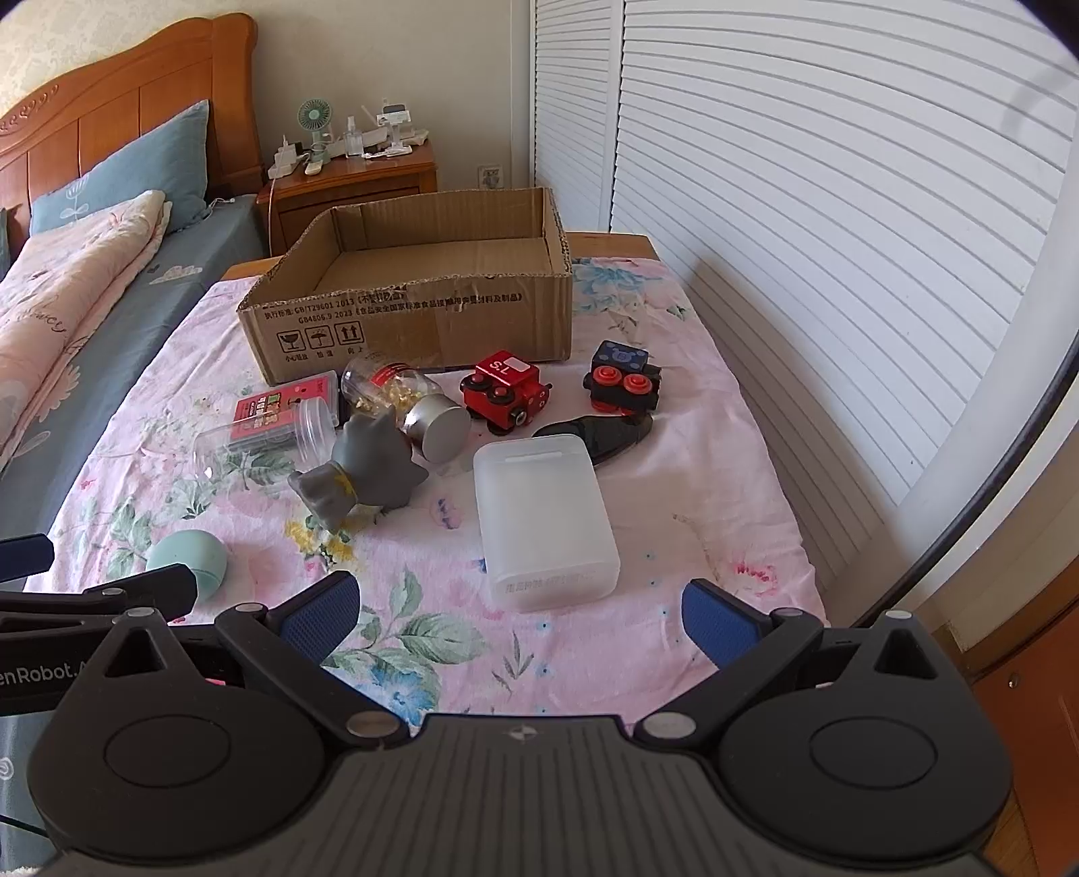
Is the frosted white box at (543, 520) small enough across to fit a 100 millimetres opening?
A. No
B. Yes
B.
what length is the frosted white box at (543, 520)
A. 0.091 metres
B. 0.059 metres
A.
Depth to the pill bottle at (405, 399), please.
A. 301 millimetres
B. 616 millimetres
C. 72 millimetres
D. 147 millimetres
A.
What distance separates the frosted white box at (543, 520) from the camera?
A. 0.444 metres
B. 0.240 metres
B.
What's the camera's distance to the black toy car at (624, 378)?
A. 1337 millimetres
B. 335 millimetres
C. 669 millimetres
B.
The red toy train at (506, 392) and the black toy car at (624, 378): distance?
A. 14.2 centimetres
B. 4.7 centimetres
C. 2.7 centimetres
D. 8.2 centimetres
D.
